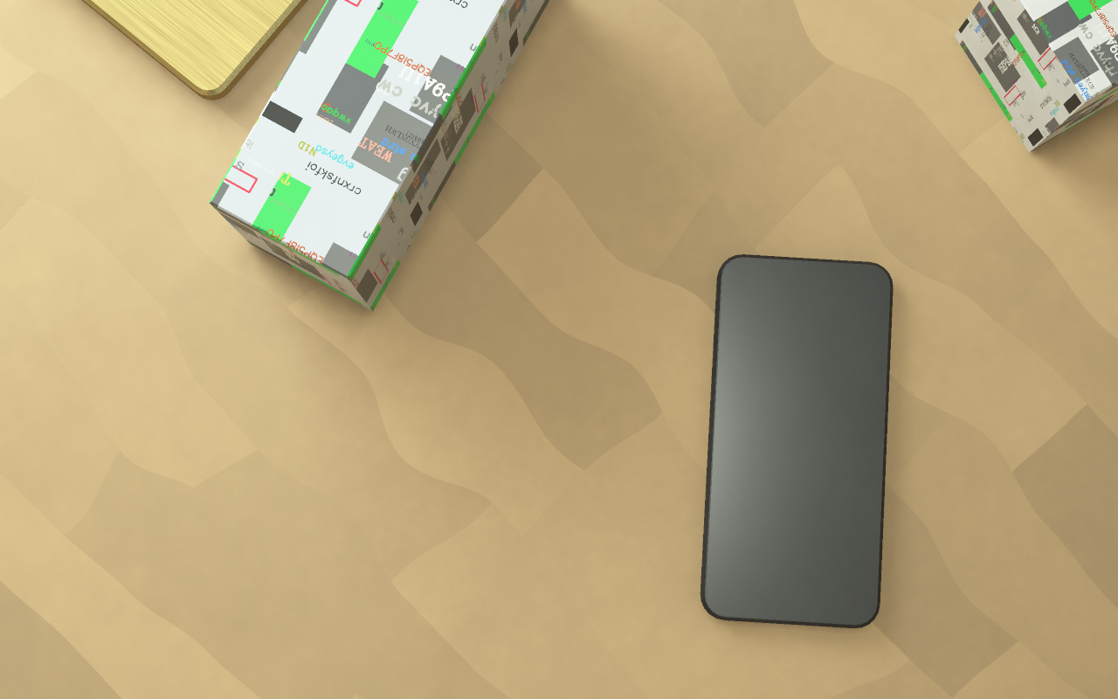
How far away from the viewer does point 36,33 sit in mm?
841

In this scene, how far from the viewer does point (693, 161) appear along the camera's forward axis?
83.3 centimetres

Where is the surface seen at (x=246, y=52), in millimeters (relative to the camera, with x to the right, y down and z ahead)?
(-139, -132, 827)

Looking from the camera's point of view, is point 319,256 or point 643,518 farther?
point 643,518

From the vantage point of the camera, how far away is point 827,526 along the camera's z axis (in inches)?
31.71

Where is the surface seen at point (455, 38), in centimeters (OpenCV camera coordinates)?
(-4.1, -12.4, 74.2)

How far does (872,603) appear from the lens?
2.630ft

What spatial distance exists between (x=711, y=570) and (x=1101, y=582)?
0.561 feet

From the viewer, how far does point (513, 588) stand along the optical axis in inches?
31.94

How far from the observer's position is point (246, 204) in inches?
28.92

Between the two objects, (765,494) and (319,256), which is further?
(765,494)

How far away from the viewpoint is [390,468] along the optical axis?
0.818 m

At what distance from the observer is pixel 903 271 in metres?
0.827

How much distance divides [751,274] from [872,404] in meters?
0.077

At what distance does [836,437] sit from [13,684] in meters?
0.374

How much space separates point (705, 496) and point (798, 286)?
101mm
